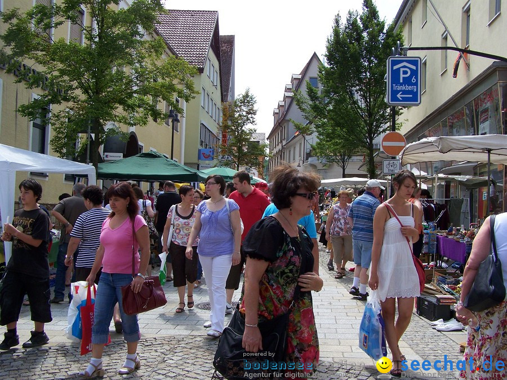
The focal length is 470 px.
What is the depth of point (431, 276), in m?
8.500
